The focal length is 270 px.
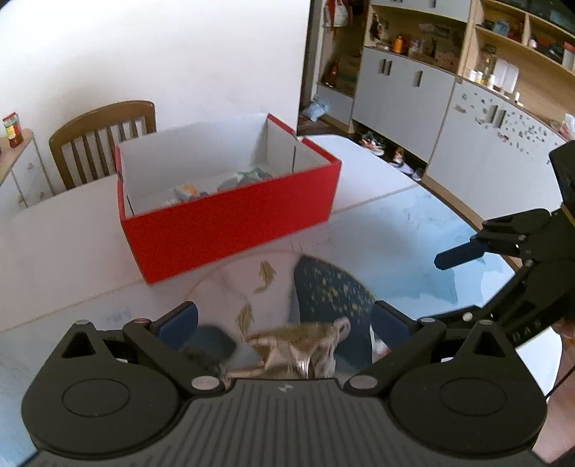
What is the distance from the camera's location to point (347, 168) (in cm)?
56.1

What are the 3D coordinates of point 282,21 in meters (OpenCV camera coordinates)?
(-0.009, -0.991, 0.933)

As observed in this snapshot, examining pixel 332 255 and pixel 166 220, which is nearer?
pixel 166 220

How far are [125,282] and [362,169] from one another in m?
0.51

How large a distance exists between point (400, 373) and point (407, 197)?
50.7cm

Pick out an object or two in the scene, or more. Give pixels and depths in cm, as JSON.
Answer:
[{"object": "crumpled silvery-brown wrapper", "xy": [298, 350], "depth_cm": 22.7}, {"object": "wooden chair", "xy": [100, 140], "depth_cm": 86.2}, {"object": "red box", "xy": [230, 219], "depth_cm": 30.7}]

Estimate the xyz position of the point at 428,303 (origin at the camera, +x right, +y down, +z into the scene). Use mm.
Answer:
(196, 88, 322)

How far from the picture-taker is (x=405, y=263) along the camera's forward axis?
372 mm

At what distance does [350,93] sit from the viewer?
8.047 feet

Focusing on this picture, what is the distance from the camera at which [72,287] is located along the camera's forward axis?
285 mm

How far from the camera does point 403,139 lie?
2.10m

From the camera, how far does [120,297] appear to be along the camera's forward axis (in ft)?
0.95

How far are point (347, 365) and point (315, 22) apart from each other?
127.43 inches

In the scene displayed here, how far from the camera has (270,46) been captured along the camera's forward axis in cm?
100.5

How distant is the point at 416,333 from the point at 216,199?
23.8 cm

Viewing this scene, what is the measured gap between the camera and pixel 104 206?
16.11 inches

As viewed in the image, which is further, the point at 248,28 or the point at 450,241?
the point at 248,28

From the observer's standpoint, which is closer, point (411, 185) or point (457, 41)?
point (411, 185)
